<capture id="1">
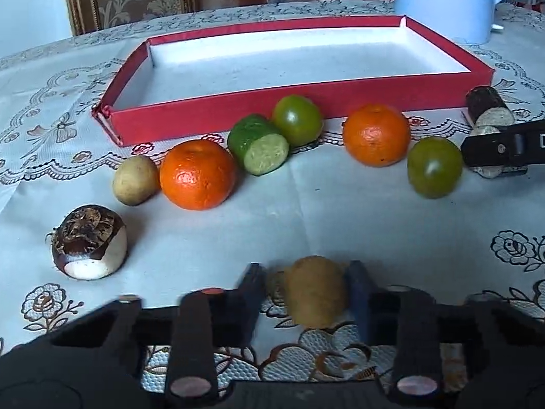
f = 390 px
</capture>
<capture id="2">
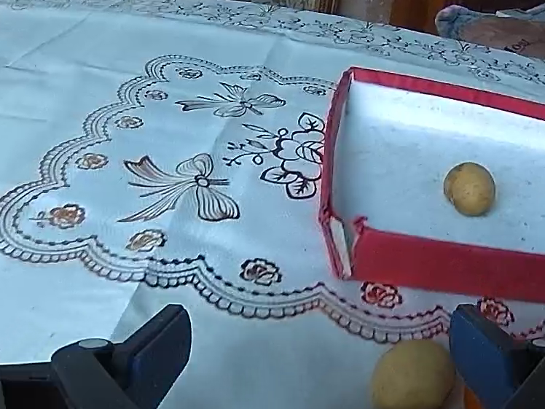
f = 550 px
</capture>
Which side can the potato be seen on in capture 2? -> Right.
